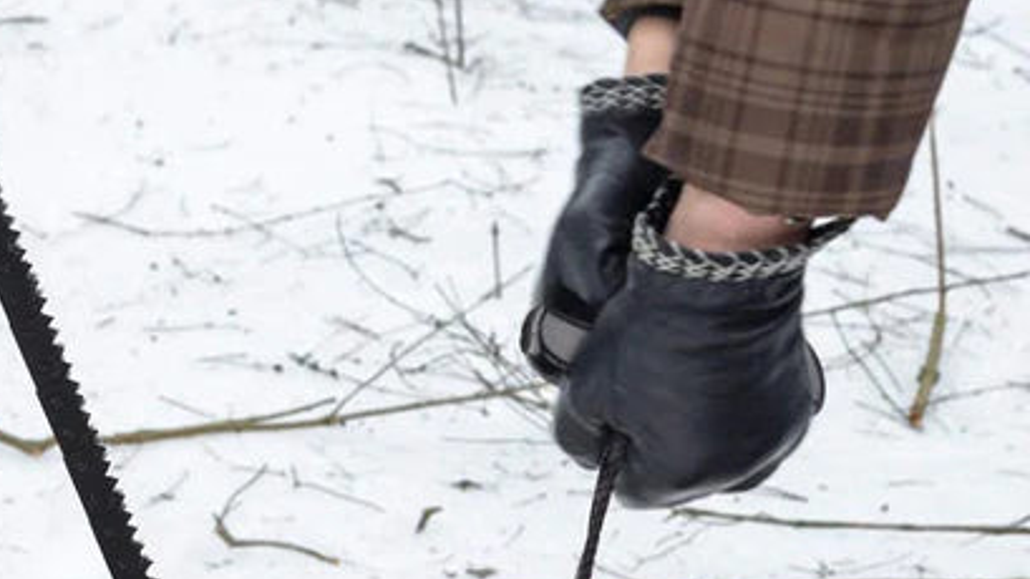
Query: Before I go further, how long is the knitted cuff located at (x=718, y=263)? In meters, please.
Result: 0.09 meters
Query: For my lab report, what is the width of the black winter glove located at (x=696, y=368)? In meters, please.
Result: 0.10 meters
